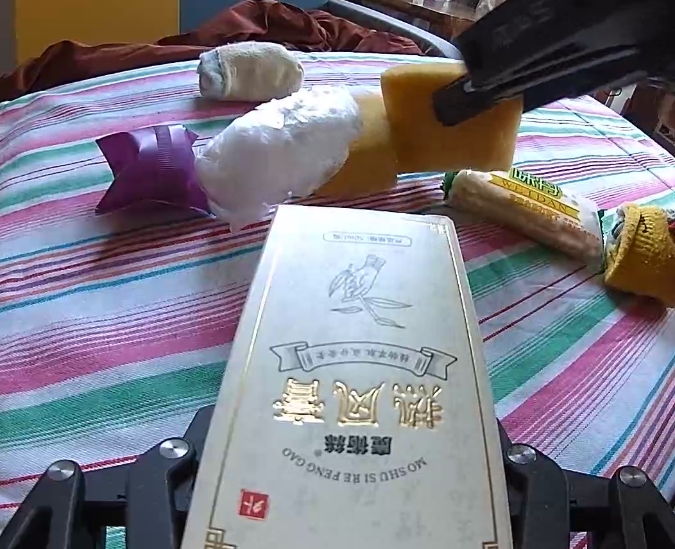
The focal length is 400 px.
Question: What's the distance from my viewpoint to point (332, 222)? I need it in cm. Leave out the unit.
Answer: 10.8

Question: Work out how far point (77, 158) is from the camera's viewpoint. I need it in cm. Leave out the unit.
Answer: 19.6

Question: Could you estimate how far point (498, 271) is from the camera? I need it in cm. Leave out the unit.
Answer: 18.0

